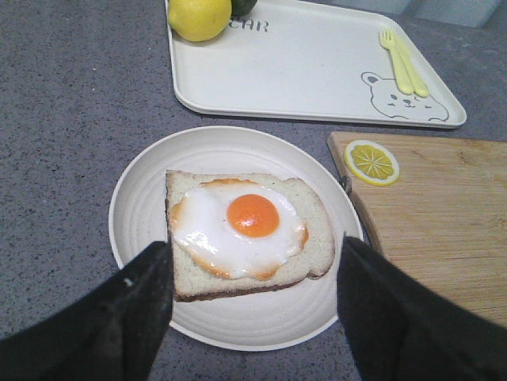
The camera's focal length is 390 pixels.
Seen from the camera, does the tray at 299,59 have to move closer or farther to get over to the round white plate at 283,317?
closer
Robot gripper fingers open to 4 cm: is the fried egg too wide to fit between them?
yep
How must the lemon slice at 368,159 translate in the camera frame (left/right, up/down, forward/back) to arrive where the fried egg at 240,229 is? Use cm. Count left and up and forward as positive.
[+12.7, -5.7, -10.1]
Going by the photo, to move the lemon slice to where the round white plate at 283,317 is, would you go right or left?
left
With respect to the picture, does the lemon slice head down or up to reach the tray at 299,59?
up
From the round white plate at 283,317, is the lemon slice down or up in the frame?
up
